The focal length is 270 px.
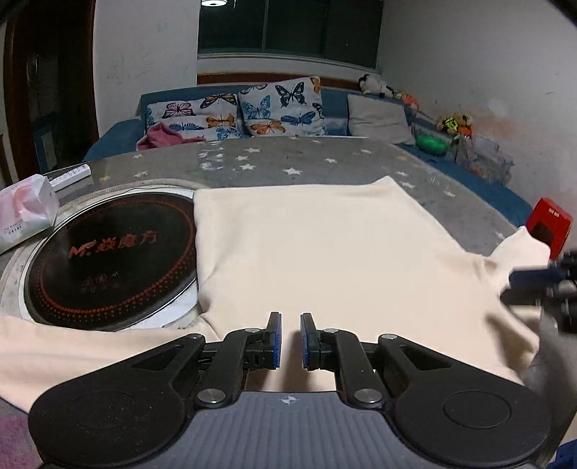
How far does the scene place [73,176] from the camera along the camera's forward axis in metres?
0.347

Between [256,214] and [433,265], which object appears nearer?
[433,265]

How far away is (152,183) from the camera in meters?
0.353

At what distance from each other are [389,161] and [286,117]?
1415 mm

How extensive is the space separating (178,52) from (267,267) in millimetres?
1959

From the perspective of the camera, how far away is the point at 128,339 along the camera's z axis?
161 millimetres

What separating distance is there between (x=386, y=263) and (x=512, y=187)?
211.0 cm

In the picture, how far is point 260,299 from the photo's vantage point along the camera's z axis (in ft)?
0.628

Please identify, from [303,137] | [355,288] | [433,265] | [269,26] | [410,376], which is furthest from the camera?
[269,26]

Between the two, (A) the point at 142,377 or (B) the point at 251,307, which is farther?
(B) the point at 251,307

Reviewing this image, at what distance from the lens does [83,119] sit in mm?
2257

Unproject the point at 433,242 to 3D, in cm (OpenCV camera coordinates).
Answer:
(16.0, -1.2, 27.0)

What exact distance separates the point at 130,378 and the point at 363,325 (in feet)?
0.507

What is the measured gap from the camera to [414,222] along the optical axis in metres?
0.301

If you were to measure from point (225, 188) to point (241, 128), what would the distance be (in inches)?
63.00

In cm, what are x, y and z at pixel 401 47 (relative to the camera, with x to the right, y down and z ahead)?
(118.6, -221.1, 204.4)

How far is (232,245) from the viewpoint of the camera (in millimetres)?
241

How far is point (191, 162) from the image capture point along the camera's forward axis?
417mm

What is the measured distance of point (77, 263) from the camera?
214 mm

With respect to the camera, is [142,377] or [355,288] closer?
[142,377]

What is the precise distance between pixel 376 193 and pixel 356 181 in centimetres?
6.3

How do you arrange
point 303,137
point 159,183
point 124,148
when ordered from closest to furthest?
point 159,183
point 303,137
point 124,148

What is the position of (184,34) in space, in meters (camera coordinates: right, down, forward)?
(-0.728, -1.515, 1.280)
